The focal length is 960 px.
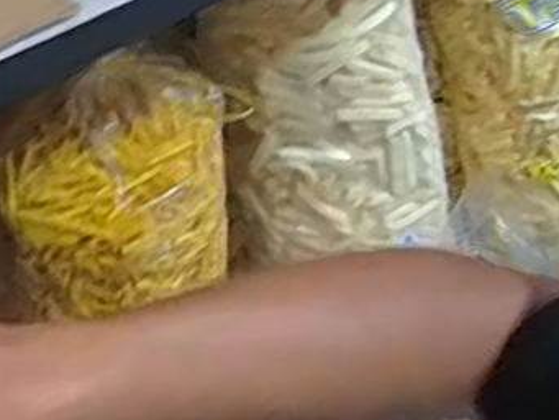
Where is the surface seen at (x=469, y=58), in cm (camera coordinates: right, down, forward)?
(23.3, -18.6, 117.9)

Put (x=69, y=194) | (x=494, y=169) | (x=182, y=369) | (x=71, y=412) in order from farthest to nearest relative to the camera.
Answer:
1. (x=494, y=169)
2. (x=69, y=194)
3. (x=182, y=369)
4. (x=71, y=412)

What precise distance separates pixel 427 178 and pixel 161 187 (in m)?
0.438

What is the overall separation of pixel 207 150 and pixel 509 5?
473mm

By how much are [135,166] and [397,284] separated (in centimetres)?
37.2

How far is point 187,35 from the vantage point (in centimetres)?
93.5

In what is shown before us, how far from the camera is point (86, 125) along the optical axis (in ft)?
2.527

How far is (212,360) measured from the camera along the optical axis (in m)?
0.378

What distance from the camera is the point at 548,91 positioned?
1169mm

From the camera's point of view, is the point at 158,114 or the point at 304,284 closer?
the point at 304,284

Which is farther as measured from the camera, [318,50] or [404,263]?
[318,50]

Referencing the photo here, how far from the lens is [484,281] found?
1.533 ft

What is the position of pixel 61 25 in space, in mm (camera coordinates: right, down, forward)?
(-129, -109, 559)

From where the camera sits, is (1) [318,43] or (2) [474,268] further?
(1) [318,43]

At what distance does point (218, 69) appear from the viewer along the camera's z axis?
966 mm

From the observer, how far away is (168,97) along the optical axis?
0.803m

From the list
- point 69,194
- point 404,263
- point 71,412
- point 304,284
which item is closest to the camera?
point 71,412

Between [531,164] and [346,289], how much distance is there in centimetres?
85.3

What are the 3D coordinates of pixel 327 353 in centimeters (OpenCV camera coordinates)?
(2.0, 6.1, 41.6)

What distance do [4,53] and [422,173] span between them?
0.651 m

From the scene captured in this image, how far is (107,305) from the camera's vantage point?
811mm

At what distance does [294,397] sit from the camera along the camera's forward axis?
0.411 meters

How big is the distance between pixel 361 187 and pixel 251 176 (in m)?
0.123
